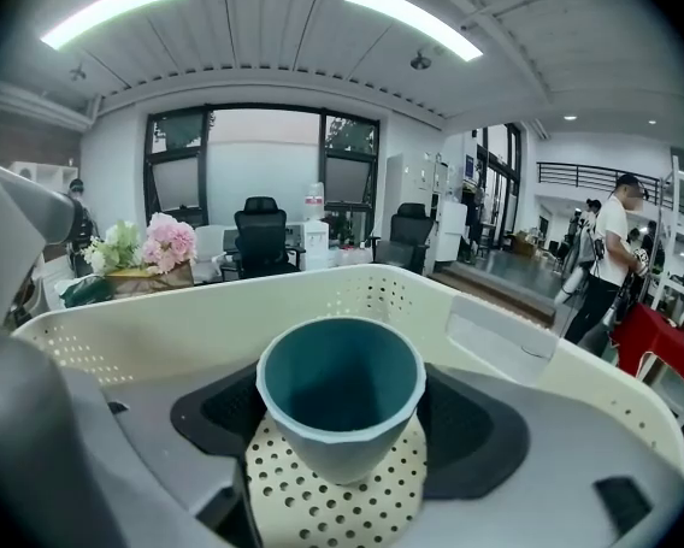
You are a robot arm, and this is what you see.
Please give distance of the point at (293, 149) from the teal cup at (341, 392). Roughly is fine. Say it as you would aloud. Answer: Two hundred ninety-six centimetres
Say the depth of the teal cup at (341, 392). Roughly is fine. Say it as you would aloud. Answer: Ten centimetres
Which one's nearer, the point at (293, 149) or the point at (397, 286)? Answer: The point at (397, 286)
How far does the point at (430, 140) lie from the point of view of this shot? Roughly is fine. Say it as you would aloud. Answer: Two hundred fifty-seven centimetres
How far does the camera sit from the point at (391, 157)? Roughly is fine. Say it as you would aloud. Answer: Two hundred thirty-two centimetres
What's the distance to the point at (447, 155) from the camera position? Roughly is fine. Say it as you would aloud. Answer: Two hundred seventy-six centimetres
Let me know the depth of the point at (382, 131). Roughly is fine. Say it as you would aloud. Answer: Two hundred forty-six centimetres
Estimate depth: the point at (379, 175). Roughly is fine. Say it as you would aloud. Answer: Two hundred sixty-eight centimetres
